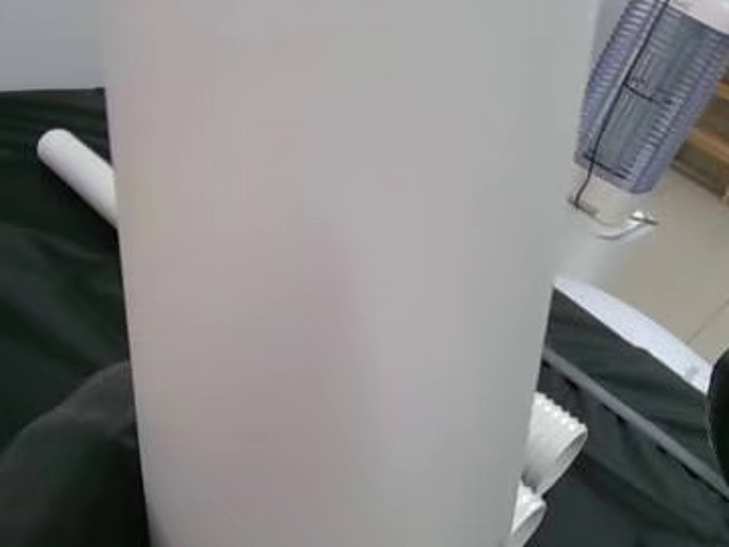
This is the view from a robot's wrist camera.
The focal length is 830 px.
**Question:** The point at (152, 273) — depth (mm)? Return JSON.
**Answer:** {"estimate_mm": 66}

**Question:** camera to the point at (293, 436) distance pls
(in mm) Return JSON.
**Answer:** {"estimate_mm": 63}

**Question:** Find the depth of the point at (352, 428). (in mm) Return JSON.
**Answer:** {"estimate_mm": 62}

